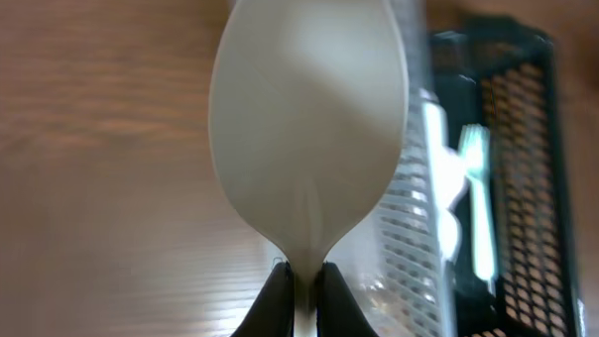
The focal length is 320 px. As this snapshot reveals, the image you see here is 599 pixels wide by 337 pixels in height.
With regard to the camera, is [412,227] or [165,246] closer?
[412,227]

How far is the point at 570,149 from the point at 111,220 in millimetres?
486

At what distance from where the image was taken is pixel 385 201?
11.57 inches

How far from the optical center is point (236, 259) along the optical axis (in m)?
0.295

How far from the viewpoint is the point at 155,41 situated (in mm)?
285

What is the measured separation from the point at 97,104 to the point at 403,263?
29.6cm

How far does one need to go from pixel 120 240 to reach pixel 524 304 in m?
0.374

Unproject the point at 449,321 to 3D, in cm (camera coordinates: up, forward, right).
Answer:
(-11.0, 22.8, 10.7)

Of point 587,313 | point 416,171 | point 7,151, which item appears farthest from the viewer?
point 587,313

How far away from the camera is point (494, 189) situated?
1.048 feet

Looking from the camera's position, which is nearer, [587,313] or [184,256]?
[184,256]

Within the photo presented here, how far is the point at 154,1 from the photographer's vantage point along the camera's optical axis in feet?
0.935

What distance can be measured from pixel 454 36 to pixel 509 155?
0.406 ft

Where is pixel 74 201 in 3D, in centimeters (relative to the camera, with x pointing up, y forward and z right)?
(-2.8, 27.1, -18.9)

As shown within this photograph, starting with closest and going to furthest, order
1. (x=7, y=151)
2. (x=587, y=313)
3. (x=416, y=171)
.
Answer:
(x=416, y=171), (x=7, y=151), (x=587, y=313)

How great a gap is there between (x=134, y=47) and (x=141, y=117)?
0.062 metres

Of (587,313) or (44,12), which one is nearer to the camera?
(44,12)

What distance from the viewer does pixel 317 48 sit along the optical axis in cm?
14.4

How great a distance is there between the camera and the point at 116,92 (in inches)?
10.95

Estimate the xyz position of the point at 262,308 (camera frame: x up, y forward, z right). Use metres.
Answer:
(-0.028, 0.065, -0.008)

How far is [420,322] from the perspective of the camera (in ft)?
0.851

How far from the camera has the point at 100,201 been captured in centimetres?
27.5
